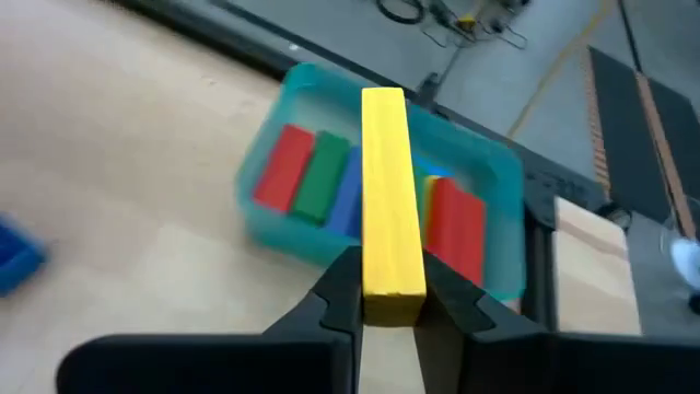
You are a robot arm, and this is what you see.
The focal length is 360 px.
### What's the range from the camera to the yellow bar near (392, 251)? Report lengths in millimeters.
Approx. 88 mm.

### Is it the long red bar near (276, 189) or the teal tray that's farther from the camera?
The teal tray.

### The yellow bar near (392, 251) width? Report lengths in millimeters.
Approx. 14 mm.

